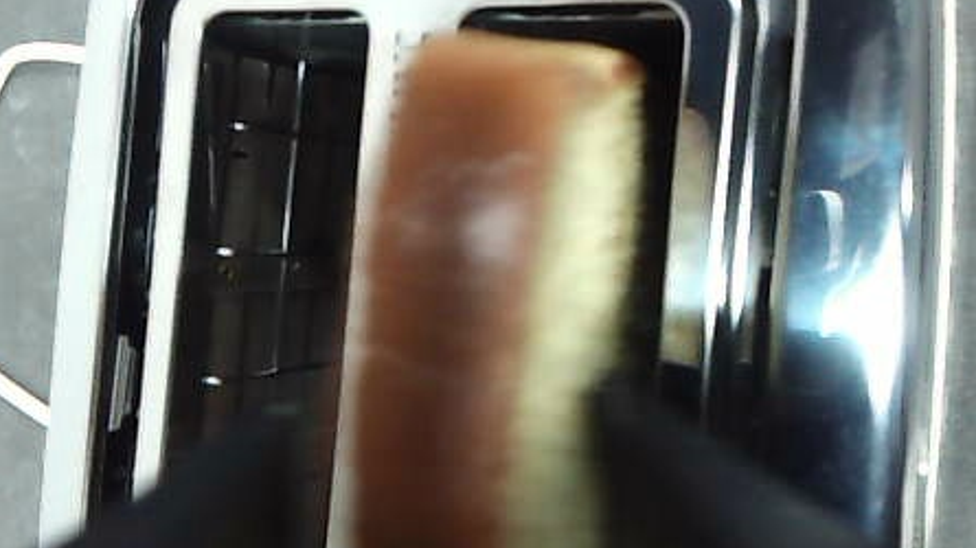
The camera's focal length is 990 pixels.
**Question:** How far must I push the gripper forward so the fingertips line up with the toaster near <874, 117>, in metres?
**Answer:** 0.010

**Question:** How far left/right must the TCP travel to sit in line with the bread near <492, 336>, in metres? Use signs: + is right.
**Answer:** +0.005

**Question:** Compared with the jaws, is the toaster near <874, 117> on the left or the right?
**Answer:** right

**Question:** Tell me whether the toaster near <874, 117> is above or below the gripper axis in the wrist view, and how far. Answer in metres. Count down as positive.
**Answer:** -0.037

